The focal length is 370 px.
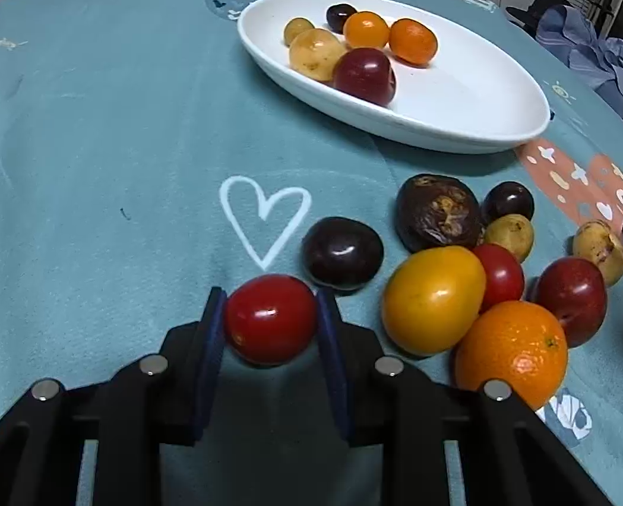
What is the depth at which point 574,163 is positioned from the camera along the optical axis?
0.239 meters

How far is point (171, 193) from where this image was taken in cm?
15.8

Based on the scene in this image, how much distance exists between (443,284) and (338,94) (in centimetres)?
10.9

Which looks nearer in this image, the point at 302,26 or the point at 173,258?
the point at 173,258

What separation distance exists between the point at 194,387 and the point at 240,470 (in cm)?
4.9

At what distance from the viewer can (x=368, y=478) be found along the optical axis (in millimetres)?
106

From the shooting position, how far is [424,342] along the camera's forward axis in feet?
0.390

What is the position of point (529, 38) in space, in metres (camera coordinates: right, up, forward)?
(0.352, 0.310, 0.417)

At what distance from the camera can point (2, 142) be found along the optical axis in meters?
0.149

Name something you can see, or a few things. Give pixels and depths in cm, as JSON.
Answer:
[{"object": "small red fruit", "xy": [270, 327], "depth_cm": 10.6}, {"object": "teal tablecloth", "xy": [62, 160], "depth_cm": 15.4}, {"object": "large yellow fruit", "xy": [433, 300], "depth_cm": 11.5}, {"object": "small dark fruit", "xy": [509, 201], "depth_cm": 17.0}, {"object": "small yellow fruit", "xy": [511, 235], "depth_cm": 15.4}, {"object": "wrinkled brown fruit", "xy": [438, 213], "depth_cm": 15.1}]

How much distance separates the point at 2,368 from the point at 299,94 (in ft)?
0.652

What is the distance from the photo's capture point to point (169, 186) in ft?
0.523

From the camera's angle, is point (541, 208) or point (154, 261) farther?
point (541, 208)

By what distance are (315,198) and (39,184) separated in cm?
14.0

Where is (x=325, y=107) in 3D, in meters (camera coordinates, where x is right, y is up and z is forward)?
(0.009, 0.080, 0.190)

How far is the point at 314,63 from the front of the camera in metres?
0.204

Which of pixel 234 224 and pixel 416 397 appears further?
pixel 234 224

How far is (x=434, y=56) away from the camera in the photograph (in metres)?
0.294
